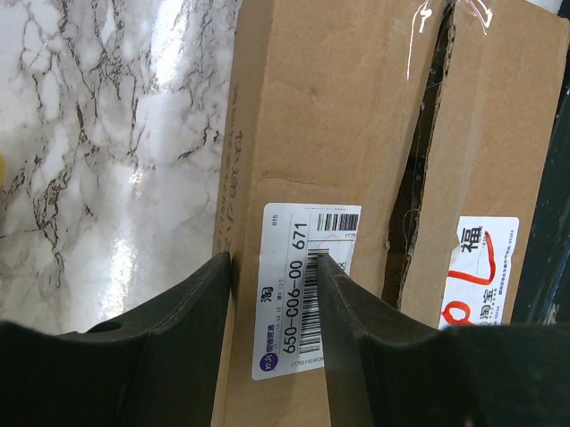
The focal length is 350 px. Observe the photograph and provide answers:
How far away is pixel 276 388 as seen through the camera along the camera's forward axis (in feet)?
0.47

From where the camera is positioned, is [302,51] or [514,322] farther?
[514,322]

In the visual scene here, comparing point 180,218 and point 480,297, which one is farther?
point 180,218

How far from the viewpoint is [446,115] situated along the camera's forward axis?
0.15 m

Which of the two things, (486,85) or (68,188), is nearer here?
(486,85)

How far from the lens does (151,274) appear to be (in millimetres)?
216

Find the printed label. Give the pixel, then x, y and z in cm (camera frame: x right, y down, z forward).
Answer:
(302, 294), at (0.7, 3.3, 14.1)

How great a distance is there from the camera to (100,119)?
0.20 metres

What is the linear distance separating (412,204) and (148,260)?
0.16 m

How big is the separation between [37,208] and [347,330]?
0.642ft

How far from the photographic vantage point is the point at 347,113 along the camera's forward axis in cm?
13.5

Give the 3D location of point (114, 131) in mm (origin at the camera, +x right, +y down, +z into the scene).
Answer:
(-96, -46, 198)

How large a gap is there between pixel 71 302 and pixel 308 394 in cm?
14.9

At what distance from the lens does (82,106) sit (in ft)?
0.63

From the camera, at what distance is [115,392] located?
5.3cm

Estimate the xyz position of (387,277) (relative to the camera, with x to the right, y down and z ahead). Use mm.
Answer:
(45, 28, 154)

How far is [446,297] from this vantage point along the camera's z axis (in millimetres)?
161

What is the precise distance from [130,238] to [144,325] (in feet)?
0.48
